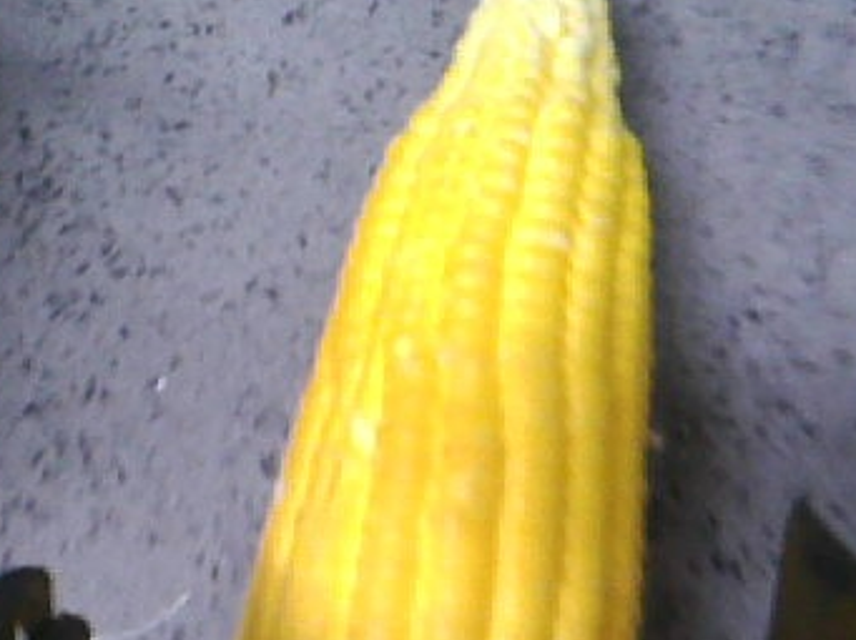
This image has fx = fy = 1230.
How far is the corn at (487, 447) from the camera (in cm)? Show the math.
Actual size ≈ 4.6 cm
Edge pixels: (291, 435), (647, 458)
Apparent size = sqrt((647 - 291)^2 + (458 - 435)^2) = 357 px
Distance = focal length * actual size / apparent size = 1230 * 4.6 / 357 = 15.8 cm
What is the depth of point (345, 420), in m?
0.153
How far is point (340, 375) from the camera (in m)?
0.158
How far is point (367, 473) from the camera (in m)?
0.148
